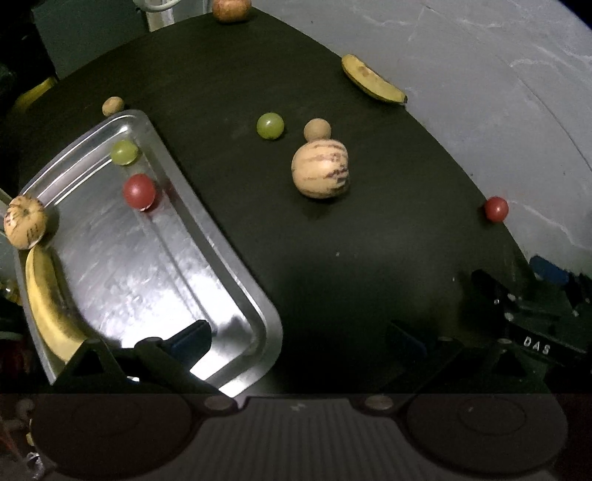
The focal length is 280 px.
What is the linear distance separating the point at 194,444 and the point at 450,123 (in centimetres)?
36.3

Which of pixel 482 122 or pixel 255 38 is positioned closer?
pixel 482 122

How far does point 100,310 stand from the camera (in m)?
0.18

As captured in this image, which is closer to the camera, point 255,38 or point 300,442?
point 300,442

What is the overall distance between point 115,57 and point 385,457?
546mm

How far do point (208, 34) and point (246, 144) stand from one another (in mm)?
270

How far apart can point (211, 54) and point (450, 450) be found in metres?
0.44

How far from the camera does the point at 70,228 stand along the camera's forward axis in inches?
7.88

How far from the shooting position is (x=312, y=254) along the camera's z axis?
22.5 centimetres

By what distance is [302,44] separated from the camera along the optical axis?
1.072 ft

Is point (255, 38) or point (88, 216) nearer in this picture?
point (88, 216)

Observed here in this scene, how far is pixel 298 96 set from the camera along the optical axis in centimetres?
28.3

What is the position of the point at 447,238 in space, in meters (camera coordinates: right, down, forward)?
(0.151, -0.018, 0.249)

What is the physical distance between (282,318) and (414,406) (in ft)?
0.52

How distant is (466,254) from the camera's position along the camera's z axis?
24.7 centimetres

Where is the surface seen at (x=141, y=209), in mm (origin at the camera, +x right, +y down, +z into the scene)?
(-135, -40, 206)

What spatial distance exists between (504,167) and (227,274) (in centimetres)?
31.5

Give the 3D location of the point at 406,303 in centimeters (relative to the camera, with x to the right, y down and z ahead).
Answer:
(9.3, 4.1, 22.2)

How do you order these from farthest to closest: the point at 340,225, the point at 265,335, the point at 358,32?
the point at 358,32, the point at 340,225, the point at 265,335

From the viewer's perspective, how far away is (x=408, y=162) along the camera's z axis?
10.73 inches

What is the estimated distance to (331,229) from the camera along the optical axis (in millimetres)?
234

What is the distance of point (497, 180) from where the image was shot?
0.844 feet

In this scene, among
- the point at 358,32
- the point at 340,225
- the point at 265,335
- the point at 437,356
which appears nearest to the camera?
the point at 437,356
